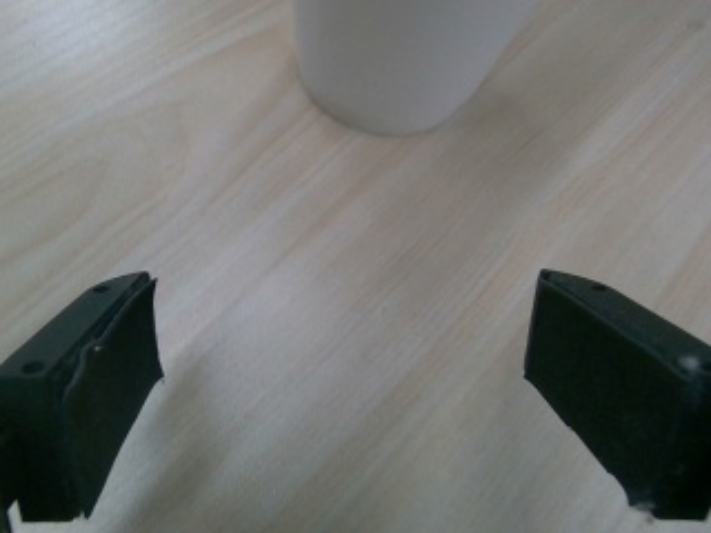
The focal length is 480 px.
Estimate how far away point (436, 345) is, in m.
0.131
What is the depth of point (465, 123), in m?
0.161
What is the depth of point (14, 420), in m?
0.062
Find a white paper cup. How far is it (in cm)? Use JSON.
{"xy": [398, 56], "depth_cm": 12.5}
